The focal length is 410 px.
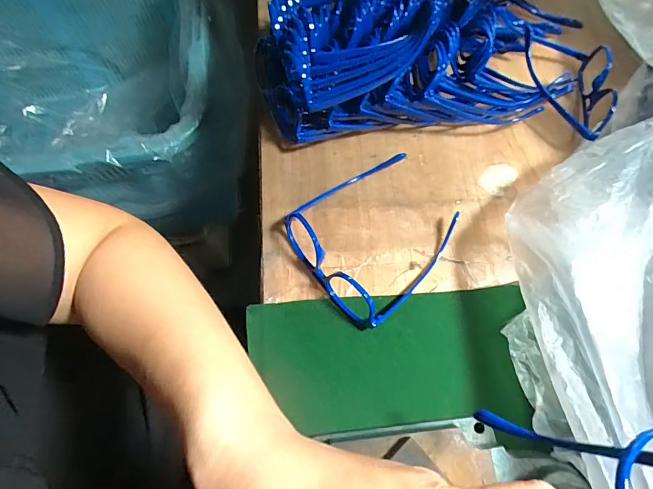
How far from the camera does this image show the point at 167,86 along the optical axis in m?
0.892

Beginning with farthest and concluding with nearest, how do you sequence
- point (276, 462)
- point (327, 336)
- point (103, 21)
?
point (103, 21), point (327, 336), point (276, 462)

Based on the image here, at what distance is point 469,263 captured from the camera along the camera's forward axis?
36.2cm

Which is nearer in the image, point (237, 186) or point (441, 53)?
point (441, 53)

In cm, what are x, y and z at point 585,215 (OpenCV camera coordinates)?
(19.4, -2.2, 28.6)

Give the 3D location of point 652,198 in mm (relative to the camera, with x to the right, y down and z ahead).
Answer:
(241, -34, 279)

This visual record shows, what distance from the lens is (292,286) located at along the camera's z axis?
1.187 feet

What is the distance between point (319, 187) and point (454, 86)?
162 millimetres

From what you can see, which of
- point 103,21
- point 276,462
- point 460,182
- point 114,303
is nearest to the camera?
point 276,462

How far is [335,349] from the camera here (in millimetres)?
341

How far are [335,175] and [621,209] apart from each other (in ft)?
0.800

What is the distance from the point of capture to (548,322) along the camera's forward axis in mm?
276

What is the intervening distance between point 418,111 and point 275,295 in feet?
0.721

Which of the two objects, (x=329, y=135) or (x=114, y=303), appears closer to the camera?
(x=114, y=303)

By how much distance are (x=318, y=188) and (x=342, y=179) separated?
0.080 ft

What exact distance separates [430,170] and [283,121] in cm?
15.9

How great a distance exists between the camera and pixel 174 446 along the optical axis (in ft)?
1.348

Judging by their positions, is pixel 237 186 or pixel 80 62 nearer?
pixel 237 186

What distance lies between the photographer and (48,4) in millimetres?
813

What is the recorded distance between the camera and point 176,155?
557 millimetres

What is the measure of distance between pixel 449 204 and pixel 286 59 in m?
0.198

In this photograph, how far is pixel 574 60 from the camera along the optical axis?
1.383 ft

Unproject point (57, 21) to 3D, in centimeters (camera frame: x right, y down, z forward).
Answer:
(-51.8, -43.3, 84.0)
